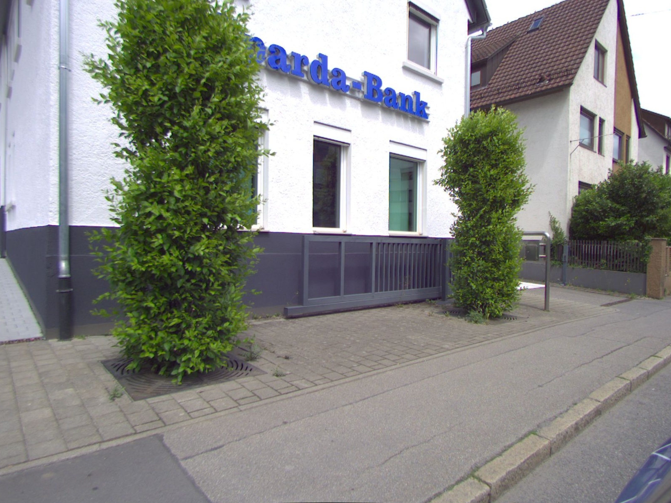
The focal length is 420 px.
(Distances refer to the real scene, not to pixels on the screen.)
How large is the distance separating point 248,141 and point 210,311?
2.69m

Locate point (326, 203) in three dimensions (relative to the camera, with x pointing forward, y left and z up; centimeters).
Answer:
(1106, 25, 122)

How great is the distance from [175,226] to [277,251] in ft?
10.9

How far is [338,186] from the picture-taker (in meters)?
8.50

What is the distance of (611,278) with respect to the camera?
13.7 m

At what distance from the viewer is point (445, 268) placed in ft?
31.2

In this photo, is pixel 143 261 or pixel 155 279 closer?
pixel 143 261

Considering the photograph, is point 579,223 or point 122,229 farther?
point 579,223

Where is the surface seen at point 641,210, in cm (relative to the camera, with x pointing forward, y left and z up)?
(1364, -994, 128)

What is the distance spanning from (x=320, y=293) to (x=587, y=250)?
36.4 feet

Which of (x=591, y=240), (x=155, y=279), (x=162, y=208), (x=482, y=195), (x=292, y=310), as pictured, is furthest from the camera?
(x=591, y=240)

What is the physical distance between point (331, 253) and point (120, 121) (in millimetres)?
4523

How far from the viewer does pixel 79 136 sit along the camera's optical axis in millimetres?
5165

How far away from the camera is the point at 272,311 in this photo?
7023 millimetres

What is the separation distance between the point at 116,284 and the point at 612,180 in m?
15.9

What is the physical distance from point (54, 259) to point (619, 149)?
873 inches

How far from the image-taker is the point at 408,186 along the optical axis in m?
9.90

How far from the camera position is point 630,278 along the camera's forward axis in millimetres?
13257

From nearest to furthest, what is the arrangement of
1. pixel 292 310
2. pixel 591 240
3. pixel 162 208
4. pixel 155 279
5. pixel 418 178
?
pixel 162 208 → pixel 155 279 → pixel 292 310 → pixel 418 178 → pixel 591 240

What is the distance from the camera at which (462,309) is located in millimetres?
8270

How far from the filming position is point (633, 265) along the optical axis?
43.9 ft

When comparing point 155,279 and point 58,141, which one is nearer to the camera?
point 155,279

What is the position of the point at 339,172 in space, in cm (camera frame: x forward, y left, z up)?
(846, -7, 155)
